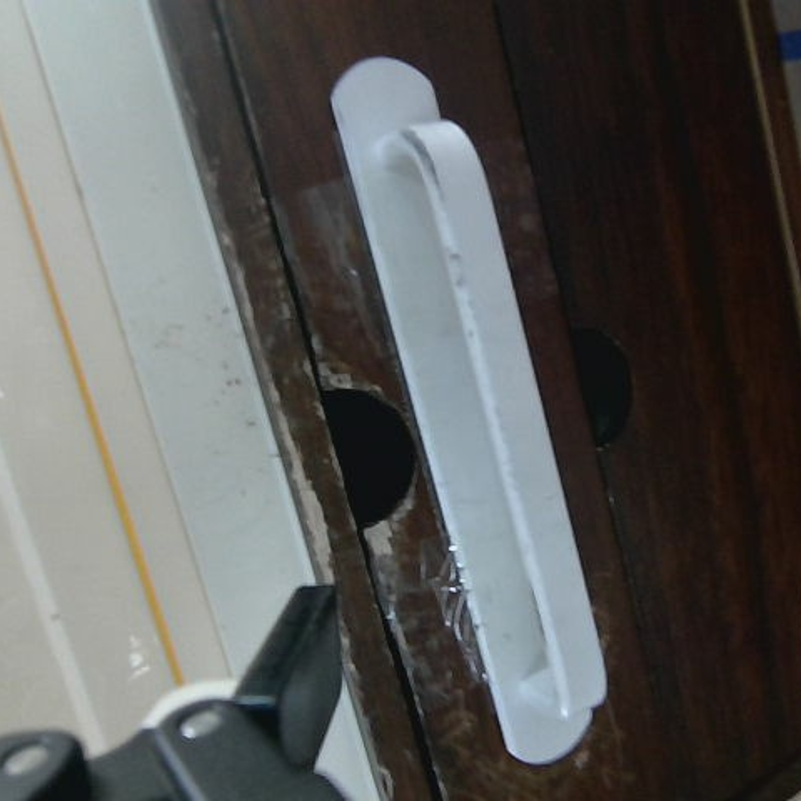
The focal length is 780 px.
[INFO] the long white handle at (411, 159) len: 16.9 centimetres
